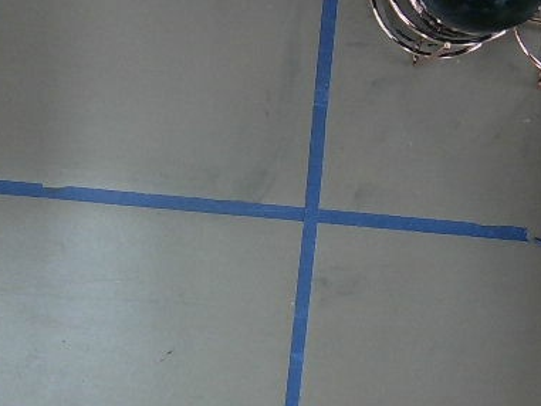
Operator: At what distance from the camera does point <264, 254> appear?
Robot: 0.47 m.
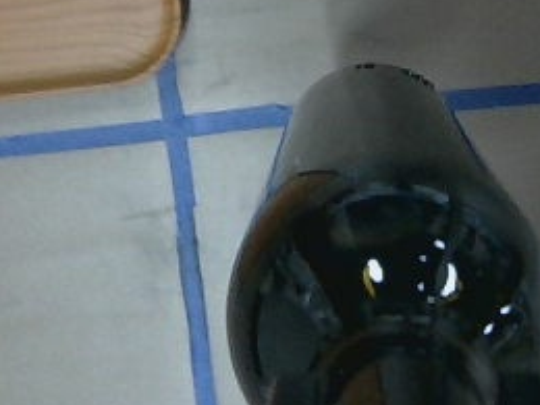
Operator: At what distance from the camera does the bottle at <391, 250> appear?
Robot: 0.19 m.
